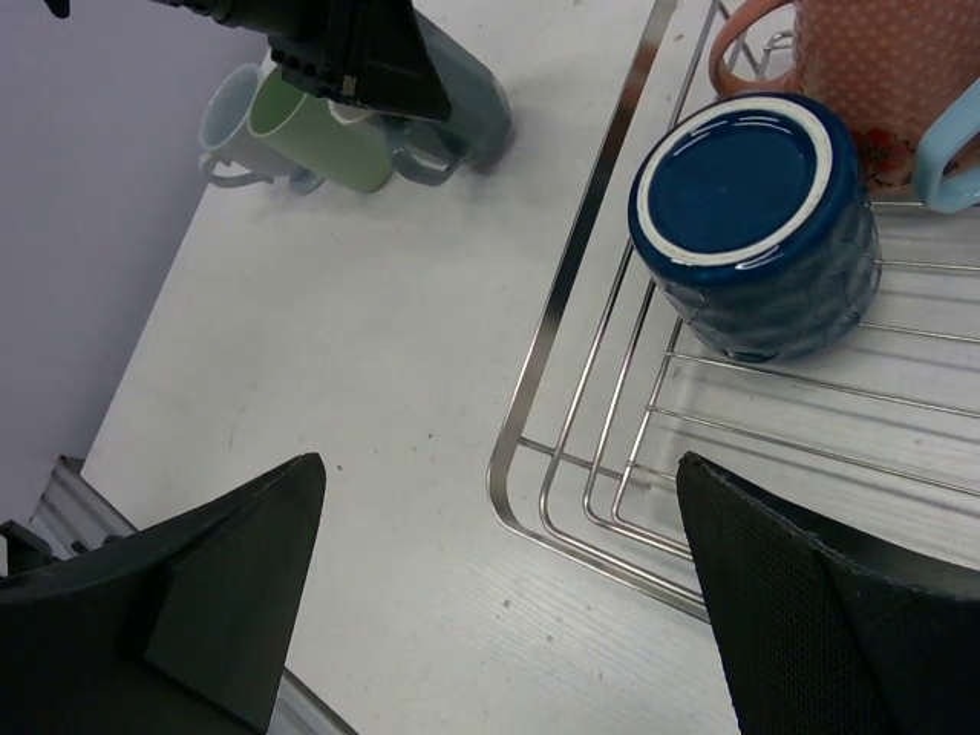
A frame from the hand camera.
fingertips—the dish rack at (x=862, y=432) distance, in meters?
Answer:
0.204 meters
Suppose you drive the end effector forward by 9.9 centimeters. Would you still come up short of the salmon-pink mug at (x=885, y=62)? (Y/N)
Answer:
Y
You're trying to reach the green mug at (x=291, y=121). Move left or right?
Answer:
left
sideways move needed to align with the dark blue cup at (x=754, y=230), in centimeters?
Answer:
right by 8.9 centimeters
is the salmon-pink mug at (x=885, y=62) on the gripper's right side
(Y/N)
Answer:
Y
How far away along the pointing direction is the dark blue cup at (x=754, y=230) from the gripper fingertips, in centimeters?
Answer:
9.2 centimeters
